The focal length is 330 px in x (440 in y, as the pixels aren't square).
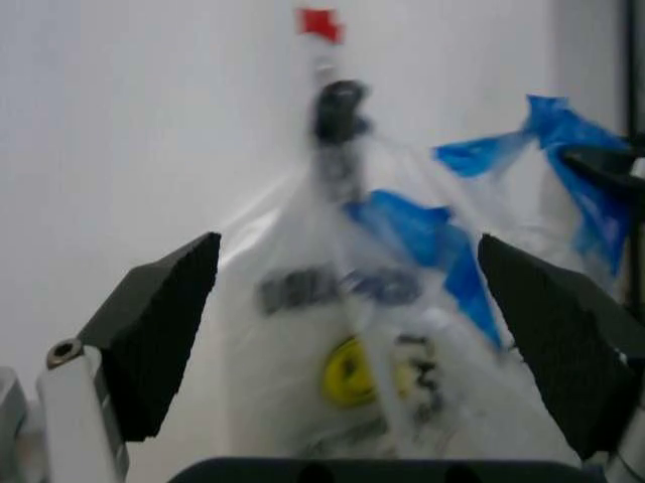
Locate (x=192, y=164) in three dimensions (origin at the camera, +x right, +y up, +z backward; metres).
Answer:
(-0.137, 0.064, -0.350)

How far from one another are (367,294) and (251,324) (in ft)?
0.47

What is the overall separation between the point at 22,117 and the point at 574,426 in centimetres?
40.4

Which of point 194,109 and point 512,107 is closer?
point 194,109

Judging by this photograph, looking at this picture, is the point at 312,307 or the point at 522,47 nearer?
the point at 312,307

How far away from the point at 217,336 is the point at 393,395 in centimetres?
21.3

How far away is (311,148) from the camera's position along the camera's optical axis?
400 millimetres

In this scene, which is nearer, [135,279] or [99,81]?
[135,279]

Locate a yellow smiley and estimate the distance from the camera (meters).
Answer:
(348, 374), 0.390 meters

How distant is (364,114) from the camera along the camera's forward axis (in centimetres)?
44.6

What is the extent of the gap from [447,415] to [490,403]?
5.0cm

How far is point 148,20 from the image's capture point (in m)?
0.33

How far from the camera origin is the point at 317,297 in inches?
15.07

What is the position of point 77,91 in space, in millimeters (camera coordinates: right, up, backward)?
(-229, 108, -304)

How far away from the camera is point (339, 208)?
15.43 inches

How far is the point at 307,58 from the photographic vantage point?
407mm

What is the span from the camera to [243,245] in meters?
0.35

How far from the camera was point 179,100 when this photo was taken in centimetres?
34.3
